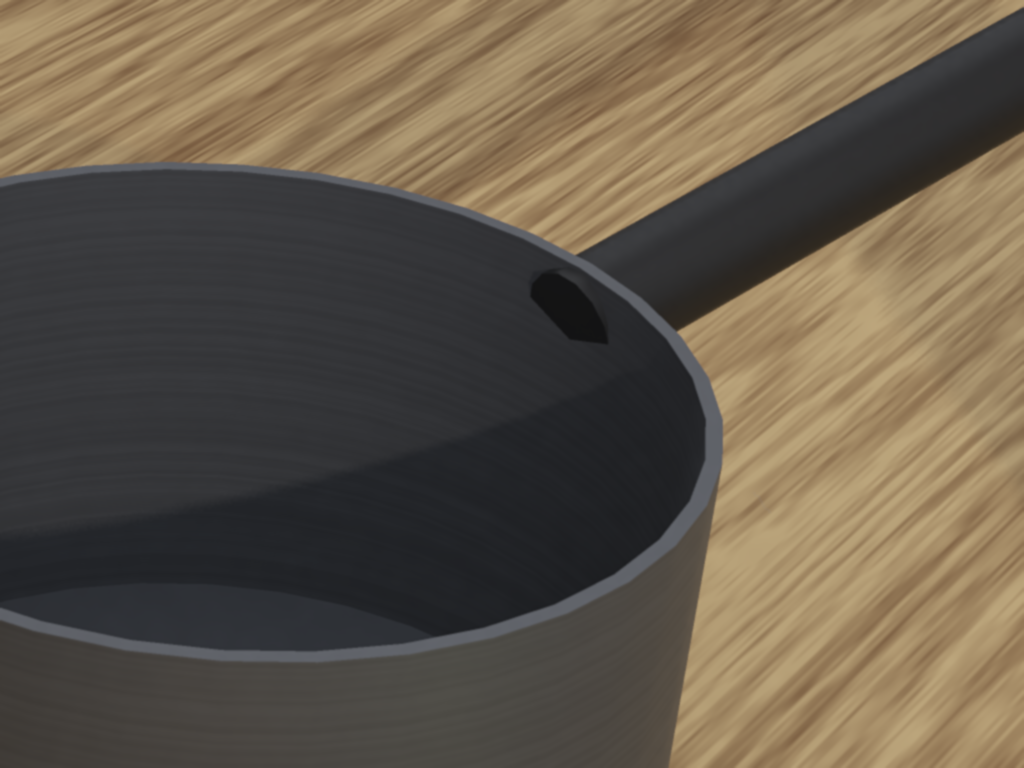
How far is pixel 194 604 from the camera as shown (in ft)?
2.67

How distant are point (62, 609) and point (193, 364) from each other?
2.20 inches

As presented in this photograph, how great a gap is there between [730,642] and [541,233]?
175 mm

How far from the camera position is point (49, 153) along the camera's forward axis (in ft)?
3.24

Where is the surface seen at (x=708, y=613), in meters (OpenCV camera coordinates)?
(0.040, 0.047, 0.838)

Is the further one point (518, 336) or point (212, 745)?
point (518, 336)

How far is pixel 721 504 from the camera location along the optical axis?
0.88 meters

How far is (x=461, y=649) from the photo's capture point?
2.118 ft

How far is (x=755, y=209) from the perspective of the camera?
777 mm

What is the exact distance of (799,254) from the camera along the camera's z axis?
78.6 centimetres

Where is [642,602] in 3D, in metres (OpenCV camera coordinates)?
(0.021, 0.036, 0.674)

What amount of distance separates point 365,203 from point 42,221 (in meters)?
0.06

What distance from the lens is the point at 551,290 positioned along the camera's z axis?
2.505 ft

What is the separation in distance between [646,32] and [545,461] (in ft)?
1.06

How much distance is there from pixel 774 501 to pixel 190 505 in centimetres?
13.7

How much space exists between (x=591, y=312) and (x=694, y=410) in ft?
0.13

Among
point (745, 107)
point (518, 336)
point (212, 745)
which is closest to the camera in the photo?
point (212, 745)

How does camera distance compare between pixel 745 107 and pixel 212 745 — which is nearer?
pixel 212 745

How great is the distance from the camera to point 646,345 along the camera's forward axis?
29.34 inches

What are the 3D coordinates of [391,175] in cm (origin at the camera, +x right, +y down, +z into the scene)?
(-2.9, -5.0, 99.6)

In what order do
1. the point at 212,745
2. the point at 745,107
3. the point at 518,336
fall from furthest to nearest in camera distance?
1. the point at 745,107
2. the point at 518,336
3. the point at 212,745

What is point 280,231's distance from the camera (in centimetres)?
78.5

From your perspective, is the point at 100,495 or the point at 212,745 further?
the point at 100,495
